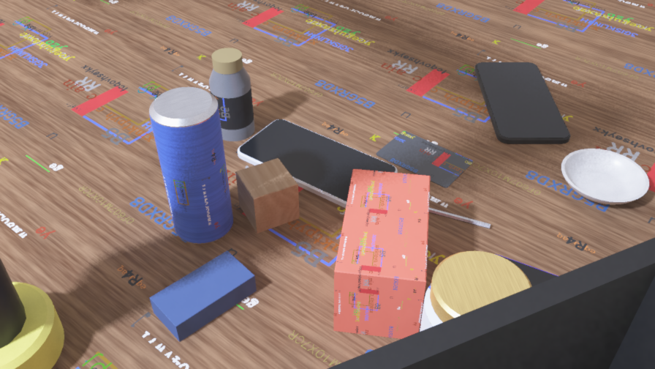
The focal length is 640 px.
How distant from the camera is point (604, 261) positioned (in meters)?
0.323

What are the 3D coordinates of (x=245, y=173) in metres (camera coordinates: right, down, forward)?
(-0.074, -0.010, 0.576)

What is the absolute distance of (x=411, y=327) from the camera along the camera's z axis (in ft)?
1.576

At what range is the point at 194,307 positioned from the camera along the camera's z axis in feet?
1.608

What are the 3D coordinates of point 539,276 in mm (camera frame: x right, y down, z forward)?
(175, 76, 529)

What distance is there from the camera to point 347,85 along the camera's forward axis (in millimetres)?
768

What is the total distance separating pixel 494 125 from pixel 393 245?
0.925ft

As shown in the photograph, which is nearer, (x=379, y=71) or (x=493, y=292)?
(x=493, y=292)

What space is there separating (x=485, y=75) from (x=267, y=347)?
44.8 cm

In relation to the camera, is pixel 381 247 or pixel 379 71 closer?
pixel 381 247

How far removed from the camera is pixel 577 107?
73.2 centimetres

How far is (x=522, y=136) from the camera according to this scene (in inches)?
26.61

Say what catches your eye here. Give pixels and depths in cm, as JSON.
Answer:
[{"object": "card", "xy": [425, 158], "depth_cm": 66.0}, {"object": "bottle", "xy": [232, 94], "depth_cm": 64.6}, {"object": "phone", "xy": [520, 104], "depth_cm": 72.2}, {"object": "cube", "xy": [267, 195], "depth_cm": 55.6}]

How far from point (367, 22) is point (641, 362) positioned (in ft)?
2.085

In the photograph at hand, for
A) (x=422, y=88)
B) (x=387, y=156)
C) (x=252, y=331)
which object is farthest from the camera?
(x=422, y=88)

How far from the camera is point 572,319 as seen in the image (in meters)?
0.321

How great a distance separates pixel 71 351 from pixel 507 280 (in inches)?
12.83

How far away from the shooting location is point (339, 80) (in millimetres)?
777
